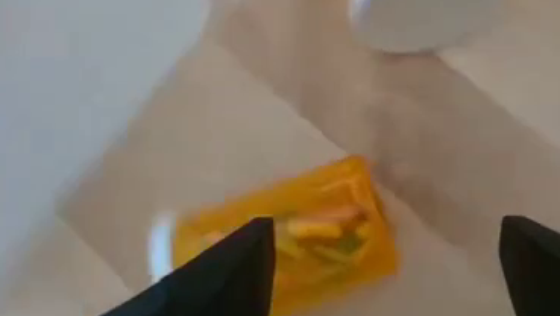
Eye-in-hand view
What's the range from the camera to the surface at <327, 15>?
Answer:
That's 7 in.
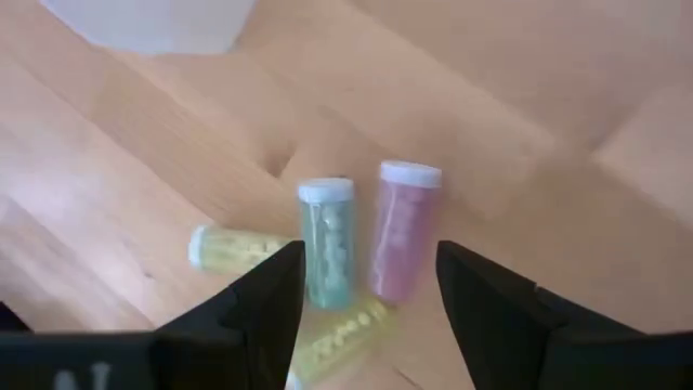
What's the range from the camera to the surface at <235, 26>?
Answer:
That's 7 in.
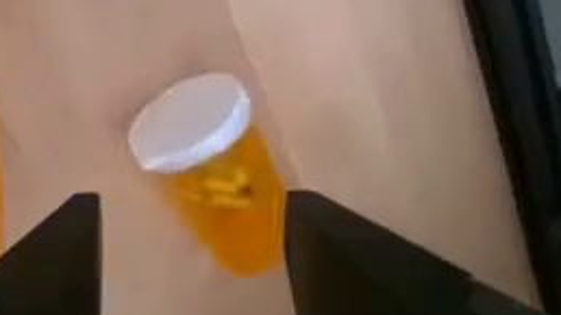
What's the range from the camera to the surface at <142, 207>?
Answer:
That's 11 in.
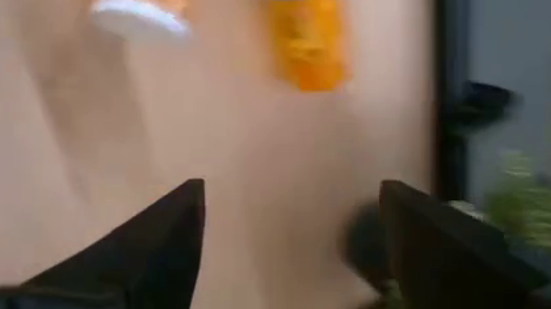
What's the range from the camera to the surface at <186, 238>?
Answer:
That's 4 in.
